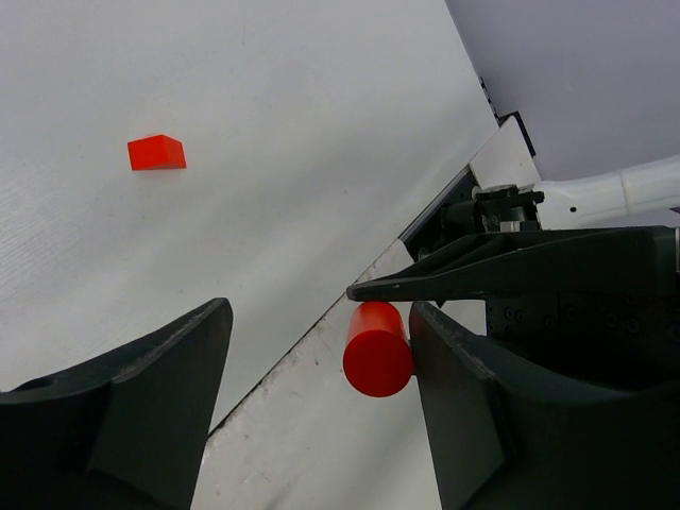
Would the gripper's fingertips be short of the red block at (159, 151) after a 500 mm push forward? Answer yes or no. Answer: No.
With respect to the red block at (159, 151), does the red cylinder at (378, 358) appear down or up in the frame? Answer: Down.
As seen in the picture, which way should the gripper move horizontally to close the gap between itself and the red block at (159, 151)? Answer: Left.
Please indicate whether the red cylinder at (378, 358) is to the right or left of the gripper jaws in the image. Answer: Right.
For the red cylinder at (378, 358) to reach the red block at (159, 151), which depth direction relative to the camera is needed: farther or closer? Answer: Farther.
